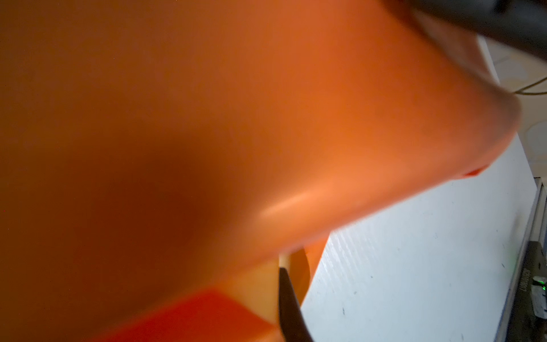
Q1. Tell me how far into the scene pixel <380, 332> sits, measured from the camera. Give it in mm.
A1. Approximately 132 mm

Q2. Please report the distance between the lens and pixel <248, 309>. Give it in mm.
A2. Approximately 66 mm

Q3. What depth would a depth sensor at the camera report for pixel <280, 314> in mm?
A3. Approximately 65 mm

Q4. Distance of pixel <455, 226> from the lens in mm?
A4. Approximately 204 mm

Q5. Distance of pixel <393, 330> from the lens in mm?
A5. Approximately 138 mm

